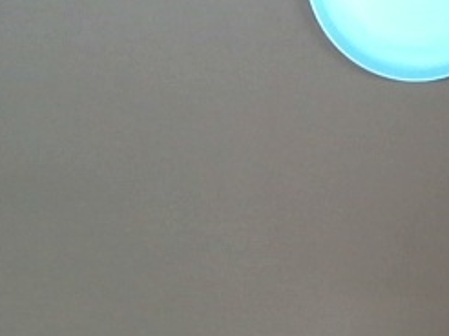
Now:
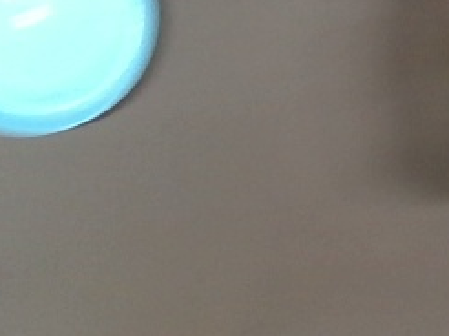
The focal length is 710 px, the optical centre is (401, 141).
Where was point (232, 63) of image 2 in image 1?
out of view
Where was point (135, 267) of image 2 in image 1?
out of view
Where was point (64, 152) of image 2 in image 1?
[414, 102]
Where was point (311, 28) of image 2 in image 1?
out of view
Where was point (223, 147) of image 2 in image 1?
out of view
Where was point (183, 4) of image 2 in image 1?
out of view
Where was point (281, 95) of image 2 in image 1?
out of view
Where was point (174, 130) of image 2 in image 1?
out of view
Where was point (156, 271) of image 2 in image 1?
out of view
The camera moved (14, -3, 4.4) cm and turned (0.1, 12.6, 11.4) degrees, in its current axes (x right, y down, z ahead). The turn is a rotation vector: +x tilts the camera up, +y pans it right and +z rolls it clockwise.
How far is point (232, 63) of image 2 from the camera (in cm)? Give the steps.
In image 1: out of view, so can't triangulate
Depth by eye ~ 57.9 cm
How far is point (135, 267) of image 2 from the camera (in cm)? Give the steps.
In image 1: out of view, so can't triangulate
Depth by eye ~ 59.4 cm
